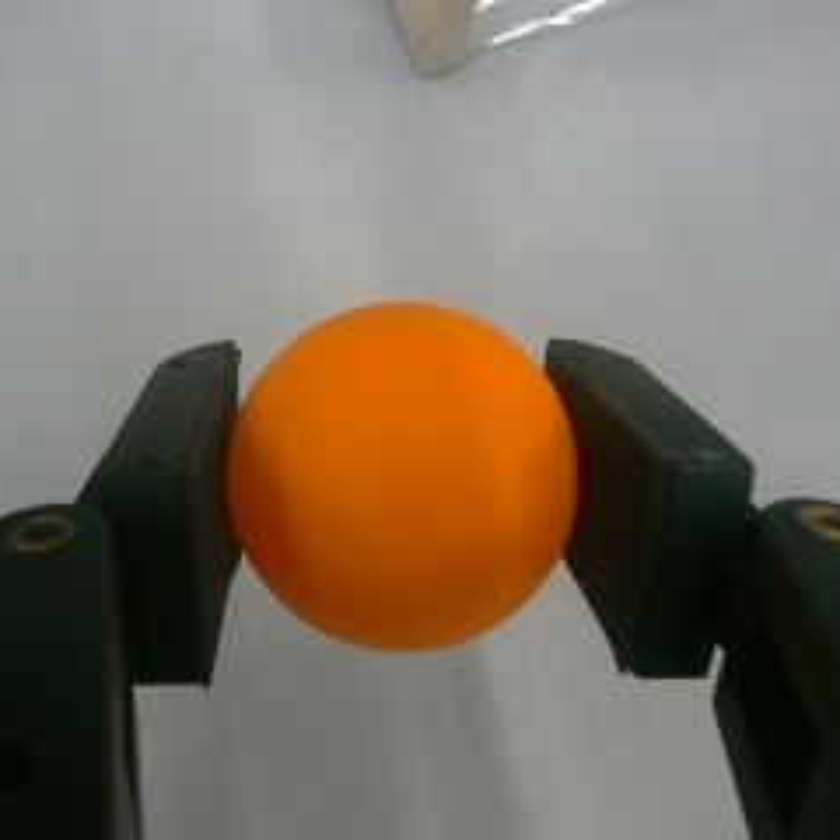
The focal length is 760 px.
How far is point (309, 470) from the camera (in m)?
0.09
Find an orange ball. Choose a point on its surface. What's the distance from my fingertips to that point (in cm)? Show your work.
Where the fingertips would meet: at (398, 464), depth: about 11.2 cm
Orange ball: at (404, 446), depth: about 8.7 cm
Ahead = object depth - fingertip depth = 8.7 - 11.2 = -2.5 cm
Right of the fingertips: about -0.1 cm
Down from the fingertips: about -0.3 cm
Distance = sqrt(ahead^2 + right^2 + down^2) = sqrt((-2.5)^2 + (-0.1)^2 + (-0.3)^2) = 2.5 cm
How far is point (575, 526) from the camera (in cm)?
9.7
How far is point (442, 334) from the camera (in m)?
0.09
